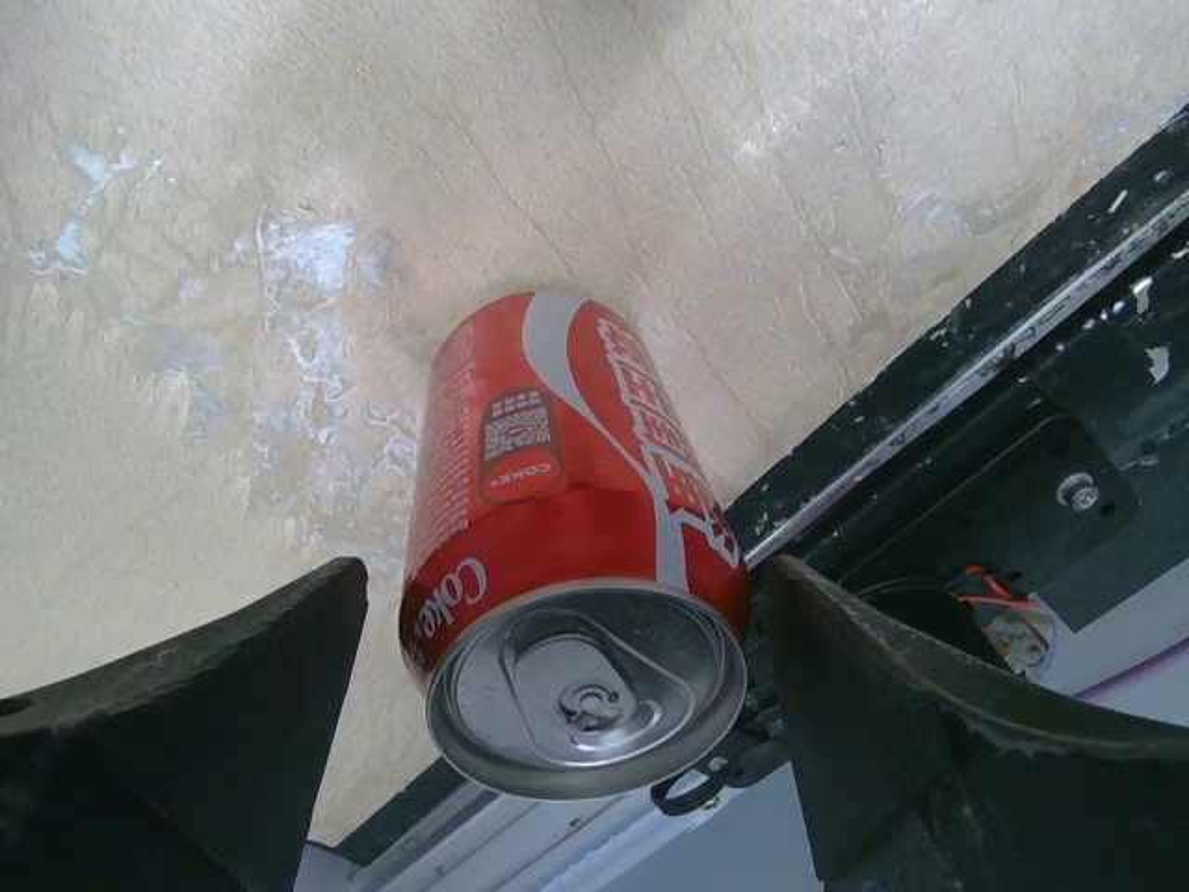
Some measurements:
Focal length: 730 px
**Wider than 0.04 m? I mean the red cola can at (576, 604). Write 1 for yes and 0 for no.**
1

